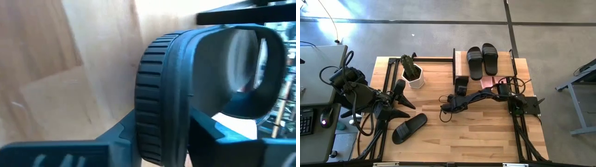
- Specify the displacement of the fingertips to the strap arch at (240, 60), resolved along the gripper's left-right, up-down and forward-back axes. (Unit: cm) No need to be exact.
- It needs 11 cm right, 1 cm up and 11 cm forward.
